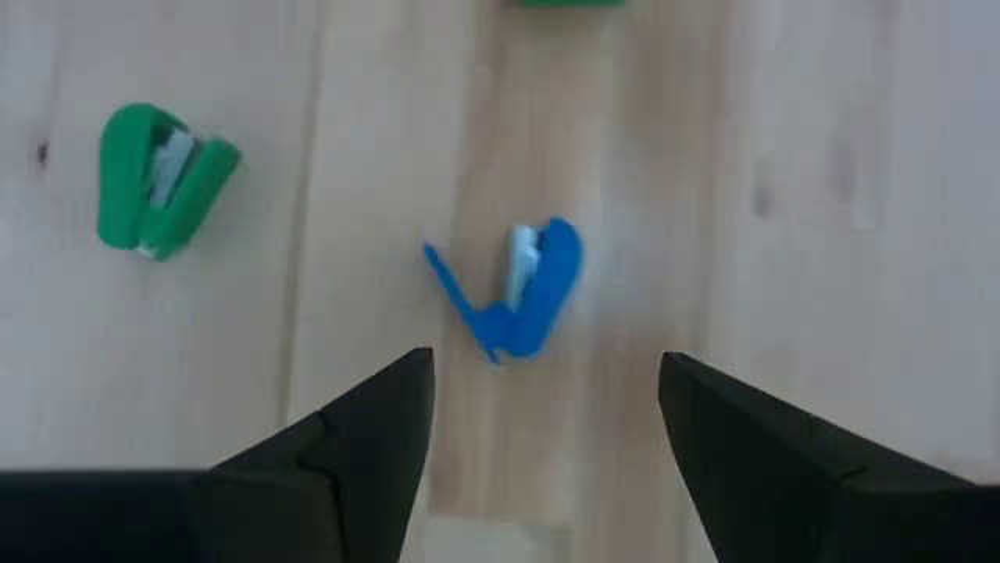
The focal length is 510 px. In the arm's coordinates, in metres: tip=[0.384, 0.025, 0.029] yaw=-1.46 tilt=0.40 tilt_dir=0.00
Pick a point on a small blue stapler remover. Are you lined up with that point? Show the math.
Small blue stapler remover: at (516, 297)
Spot straight below the gripper: (535, 356)
Error right in the picture ≈ -0.005 m
Error up in the picture ≈ 0.016 m
Picture right, in the arm's axes = (cos(yaw), sin(yaw)) = (cos(-1.46), sin(-1.46)) = (0.111, -0.994)
Picture up, in the arm's axes = (-sin(yaw), cos(yaw)) = (0.994, 0.111)
Move = error right × picture right + error up × picture up = -0.005 × (0.111, -0.994) + 0.016 × (0.994, 0.111) = (0.015, 0.007) m
Goal = tip + move = (0.384, 0.025) + (0.015, 0.007) = (0.399, 0.032) m
Length of the move = √(0.015² + 0.007²) = 0.017 m
Lined up (within 0.02 m)? 0.017 < 0.02, so yes
